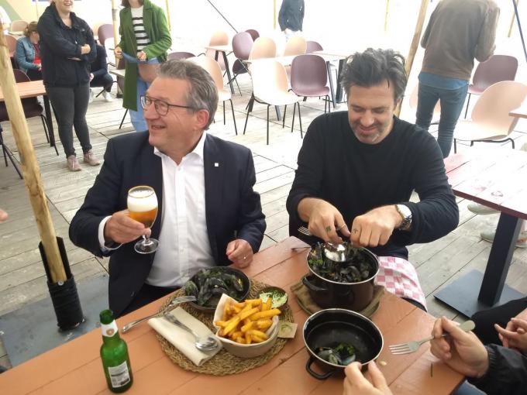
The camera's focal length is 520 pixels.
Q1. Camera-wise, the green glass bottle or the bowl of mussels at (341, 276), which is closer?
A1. the green glass bottle

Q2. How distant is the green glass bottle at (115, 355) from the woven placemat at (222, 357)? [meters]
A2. 0.26 m

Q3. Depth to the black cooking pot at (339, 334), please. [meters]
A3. 1.31 m

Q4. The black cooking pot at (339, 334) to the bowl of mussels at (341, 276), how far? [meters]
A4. 0.16 m

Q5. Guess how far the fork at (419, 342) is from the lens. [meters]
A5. 1.29 m

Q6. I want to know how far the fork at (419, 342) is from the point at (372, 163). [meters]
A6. 0.78 m

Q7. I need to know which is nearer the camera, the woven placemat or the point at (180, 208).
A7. the woven placemat

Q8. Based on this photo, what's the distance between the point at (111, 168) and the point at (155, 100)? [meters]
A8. 0.27 m

